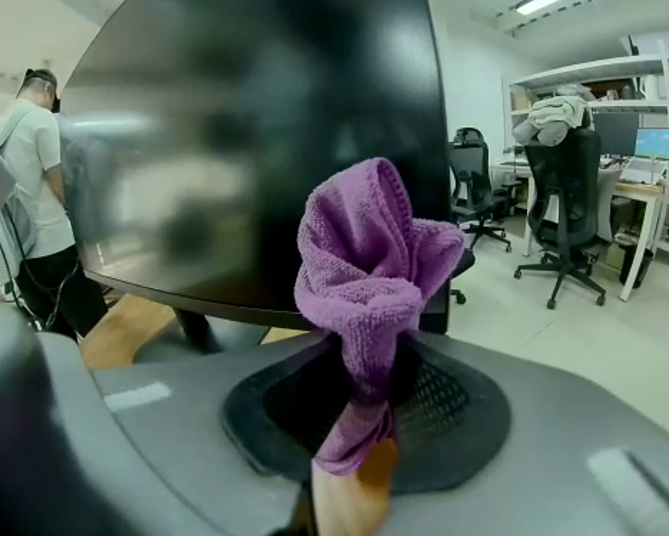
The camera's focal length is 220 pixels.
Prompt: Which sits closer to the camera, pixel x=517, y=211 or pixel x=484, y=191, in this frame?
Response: Pixel x=484, y=191 is closer.

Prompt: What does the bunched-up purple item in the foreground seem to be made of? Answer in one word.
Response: Fabric

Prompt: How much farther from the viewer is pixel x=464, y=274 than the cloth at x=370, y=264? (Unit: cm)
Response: By about 133 centimeters.

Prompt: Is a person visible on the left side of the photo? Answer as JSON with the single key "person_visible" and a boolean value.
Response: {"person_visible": true}

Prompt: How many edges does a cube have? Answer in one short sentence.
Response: A cube has 12 edges.

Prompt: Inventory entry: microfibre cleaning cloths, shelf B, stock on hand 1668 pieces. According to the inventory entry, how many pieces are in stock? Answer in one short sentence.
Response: There are 1668 pieces in stock.

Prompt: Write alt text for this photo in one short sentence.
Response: A bunched purple cloth is held up in front of a large dark screen in an office.

